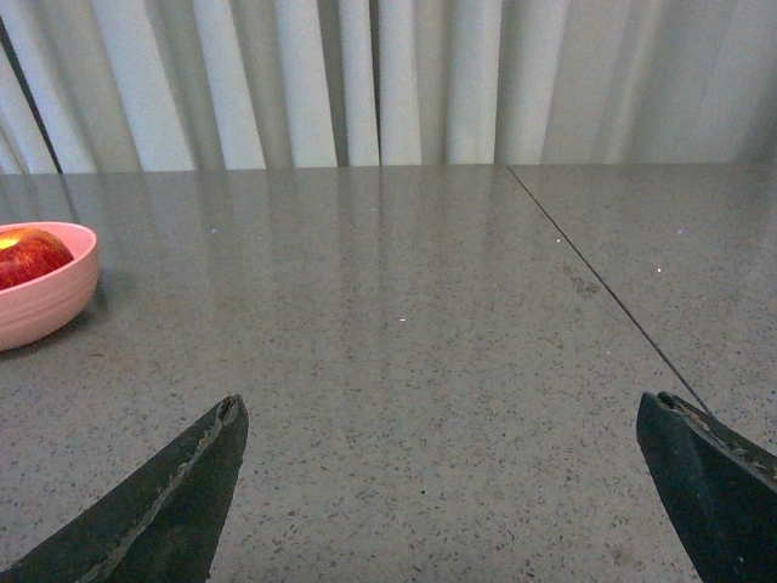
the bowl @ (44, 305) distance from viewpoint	30.0 cm
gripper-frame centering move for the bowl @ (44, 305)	22.4 cm to the left, then 8.5 cm down
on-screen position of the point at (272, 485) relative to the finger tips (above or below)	below
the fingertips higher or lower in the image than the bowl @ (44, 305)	lower
